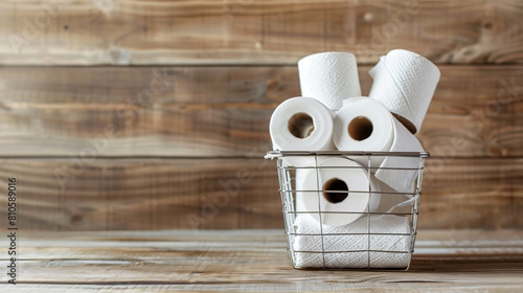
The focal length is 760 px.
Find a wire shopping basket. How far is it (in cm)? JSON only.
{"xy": [350, 207], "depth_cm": 114.0}
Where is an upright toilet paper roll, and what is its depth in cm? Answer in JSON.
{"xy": [405, 86], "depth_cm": 120.5}
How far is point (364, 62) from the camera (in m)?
1.59
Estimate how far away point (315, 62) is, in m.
1.25
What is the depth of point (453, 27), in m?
1.59
